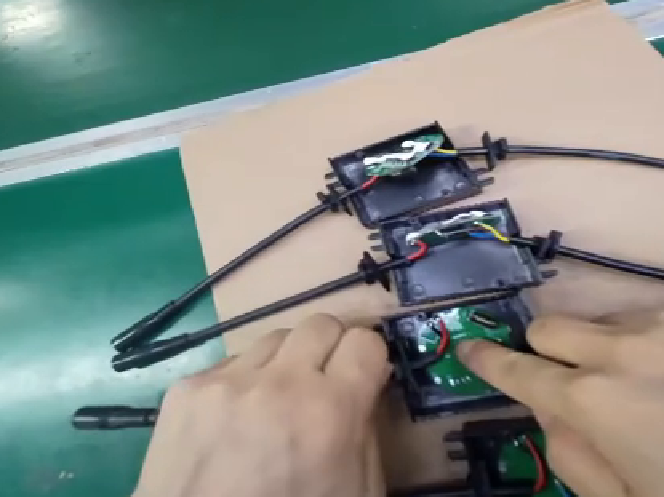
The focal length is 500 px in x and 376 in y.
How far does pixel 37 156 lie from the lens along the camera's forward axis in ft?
1.20

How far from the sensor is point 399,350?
240mm

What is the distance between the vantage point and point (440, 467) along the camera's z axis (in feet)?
0.83

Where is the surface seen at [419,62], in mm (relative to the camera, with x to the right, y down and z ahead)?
(53, -147, 272)

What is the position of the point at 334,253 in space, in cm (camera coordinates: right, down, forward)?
(0.2, 0.1, 28.3)

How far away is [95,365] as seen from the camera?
1.038 feet

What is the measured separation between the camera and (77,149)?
13.96 inches

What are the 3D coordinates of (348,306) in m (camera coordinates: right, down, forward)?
(0.009, 0.035, 0.276)

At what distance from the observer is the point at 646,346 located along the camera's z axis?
16.4cm

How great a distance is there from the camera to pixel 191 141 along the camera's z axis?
0.32 m

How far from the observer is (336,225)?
0.915 feet

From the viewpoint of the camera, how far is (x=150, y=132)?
0.33m
